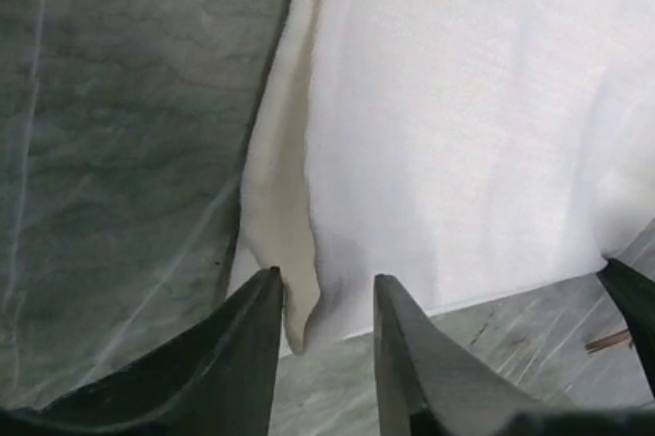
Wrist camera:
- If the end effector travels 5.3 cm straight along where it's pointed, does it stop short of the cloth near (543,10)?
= Yes
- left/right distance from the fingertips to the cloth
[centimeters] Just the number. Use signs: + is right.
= +6.2
